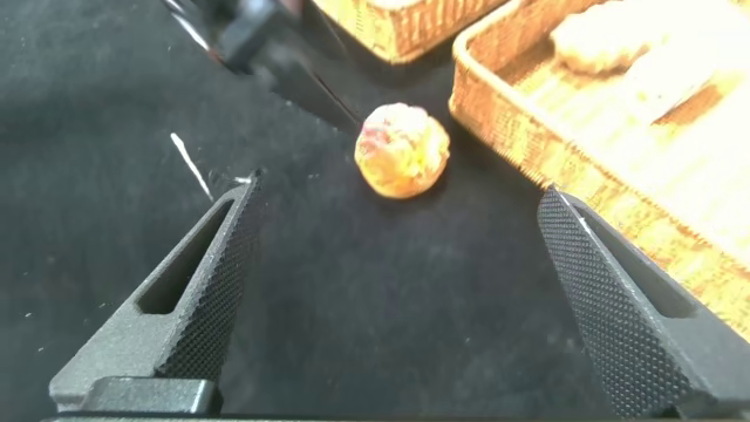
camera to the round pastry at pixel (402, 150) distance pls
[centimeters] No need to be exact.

30 cm

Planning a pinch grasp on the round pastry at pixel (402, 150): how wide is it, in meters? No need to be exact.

0.08 m

